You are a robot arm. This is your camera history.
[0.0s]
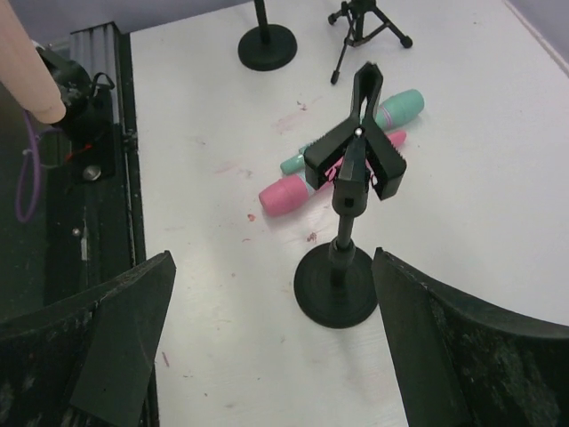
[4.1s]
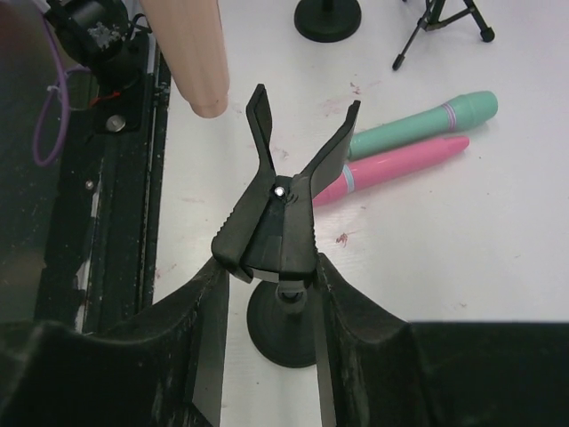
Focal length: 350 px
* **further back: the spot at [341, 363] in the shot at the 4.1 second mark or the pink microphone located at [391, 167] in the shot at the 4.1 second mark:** the pink microphone located at [391, 167] in the shot at the 4.1 second mark
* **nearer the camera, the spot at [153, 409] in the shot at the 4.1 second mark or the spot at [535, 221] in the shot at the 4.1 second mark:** the spot at [153, 409] in the shot at the 4.1 second mark
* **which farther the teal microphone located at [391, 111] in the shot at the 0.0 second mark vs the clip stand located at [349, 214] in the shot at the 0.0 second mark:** the teal microphone
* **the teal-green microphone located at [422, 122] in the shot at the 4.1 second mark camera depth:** 45 centimeters
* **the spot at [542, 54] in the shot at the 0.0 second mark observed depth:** 58 centimeters
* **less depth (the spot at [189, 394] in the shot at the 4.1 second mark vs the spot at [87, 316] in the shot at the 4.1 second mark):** the spot at [189, 394] in the shot at the 4.1 second mark
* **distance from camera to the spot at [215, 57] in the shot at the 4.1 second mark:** 17 centimeters
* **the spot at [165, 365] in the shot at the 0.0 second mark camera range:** 43 centimeters
